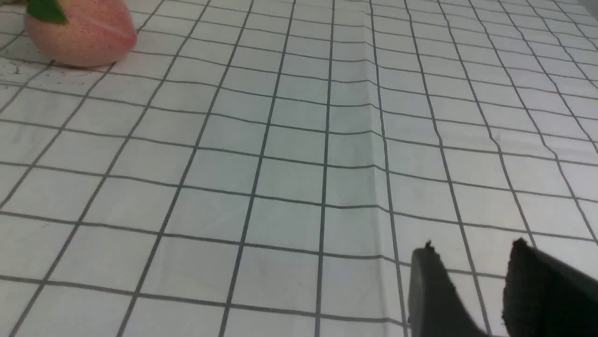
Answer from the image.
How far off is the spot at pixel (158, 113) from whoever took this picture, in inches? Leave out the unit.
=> 13.3
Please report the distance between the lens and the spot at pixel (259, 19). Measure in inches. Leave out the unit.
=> 18.8
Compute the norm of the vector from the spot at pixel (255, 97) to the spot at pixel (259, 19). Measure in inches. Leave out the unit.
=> 6.0
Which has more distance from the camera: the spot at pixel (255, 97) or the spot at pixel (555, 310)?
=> spot at pixel (255, 97)
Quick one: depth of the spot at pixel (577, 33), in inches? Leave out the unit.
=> 21.5
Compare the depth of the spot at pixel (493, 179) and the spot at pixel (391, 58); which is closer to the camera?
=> spot at pixel (493, 179)
